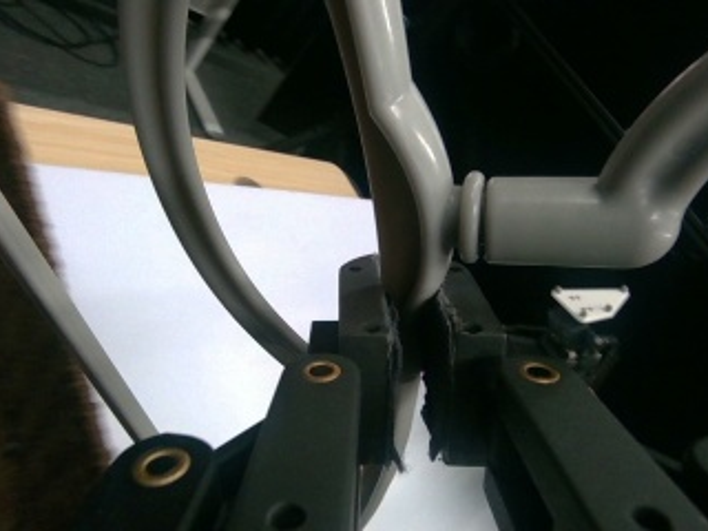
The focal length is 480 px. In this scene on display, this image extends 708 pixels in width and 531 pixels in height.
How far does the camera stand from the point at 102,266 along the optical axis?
1.334ft

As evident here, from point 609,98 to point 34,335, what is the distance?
1.50m

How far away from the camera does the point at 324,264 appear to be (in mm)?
619

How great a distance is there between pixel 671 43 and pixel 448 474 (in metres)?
1.33

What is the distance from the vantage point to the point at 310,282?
58.2 centimetres

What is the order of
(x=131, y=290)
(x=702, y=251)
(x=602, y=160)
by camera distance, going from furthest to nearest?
(x=602, y=160) → (x=702, y=251) → (x=131, y=290)

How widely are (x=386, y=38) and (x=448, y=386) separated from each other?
56 millimetres

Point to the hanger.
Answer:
(410, 167)

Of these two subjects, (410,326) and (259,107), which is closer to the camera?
(410,326)

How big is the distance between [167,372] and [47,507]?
0.476 feet

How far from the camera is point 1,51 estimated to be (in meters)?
1.31

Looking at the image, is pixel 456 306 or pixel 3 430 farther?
pixel 3 430

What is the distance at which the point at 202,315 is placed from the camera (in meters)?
0.45

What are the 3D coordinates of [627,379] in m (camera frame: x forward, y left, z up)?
(1.274, -0.733, -0.306)

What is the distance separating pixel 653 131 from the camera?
0.229ft

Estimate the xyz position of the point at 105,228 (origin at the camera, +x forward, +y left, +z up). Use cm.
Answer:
(43.0, 22.2, 3.3)

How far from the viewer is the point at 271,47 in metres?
2.26

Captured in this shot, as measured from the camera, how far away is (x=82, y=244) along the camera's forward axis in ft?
1.33
